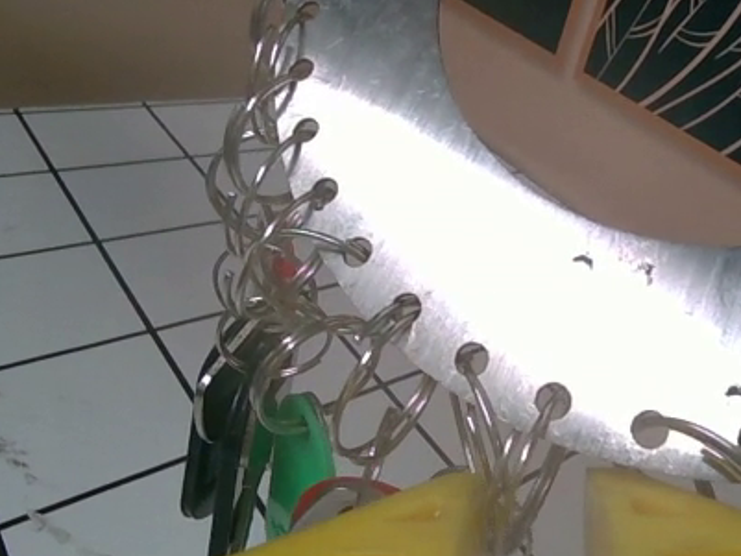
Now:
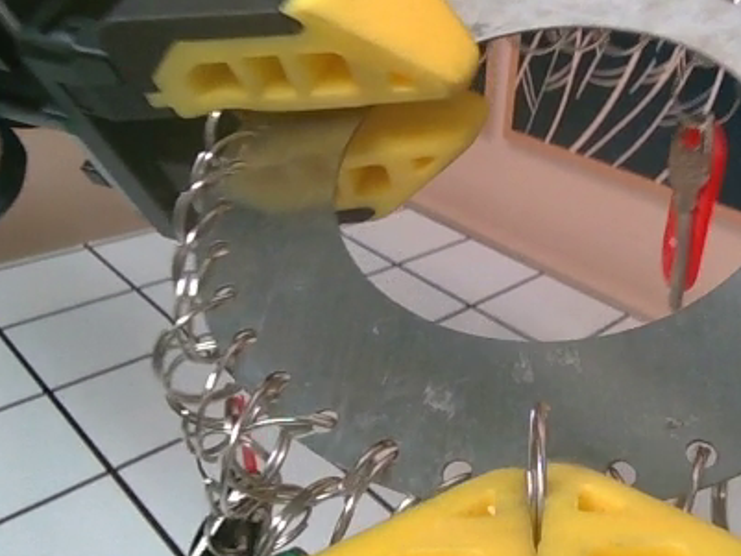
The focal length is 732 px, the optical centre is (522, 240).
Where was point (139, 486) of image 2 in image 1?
[176, 351]
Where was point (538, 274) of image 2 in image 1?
hidden
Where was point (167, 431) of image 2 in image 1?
[203, 302]
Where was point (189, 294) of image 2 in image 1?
moved
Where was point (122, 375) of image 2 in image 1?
[168, 240]
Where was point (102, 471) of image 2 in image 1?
[142, 329]
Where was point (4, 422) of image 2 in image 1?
[53, 262]
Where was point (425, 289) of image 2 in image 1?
hidden
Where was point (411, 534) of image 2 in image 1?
on the gripper
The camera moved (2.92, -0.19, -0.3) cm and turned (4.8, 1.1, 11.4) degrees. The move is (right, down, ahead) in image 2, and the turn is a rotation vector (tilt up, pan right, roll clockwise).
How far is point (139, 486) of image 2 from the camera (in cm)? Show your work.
Same point in image 1: (176, 351)
Lens distortion: small
With the camera's turn undone = (176, 351) rotated by (-4.8, -1.1, -11.4) degrees = (187, 486)
Parallax in x = 187 − 139 = 48 px
Pixels from centre = 187 − 522 = -335 px
Depth = (focal length × move right − pixels from centre × move ahead) ÷ parallax = (732 × 2.92 − (-335) × (-0.3)) ÷ 48 = (2137.44 − 100.5) ÷ 48 = 2036.94 ÷ 48 = 42.4 cm
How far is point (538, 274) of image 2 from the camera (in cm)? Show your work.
Same point in image 1: hidden, so can't triangulate
Depth ≈ 70.6 cm
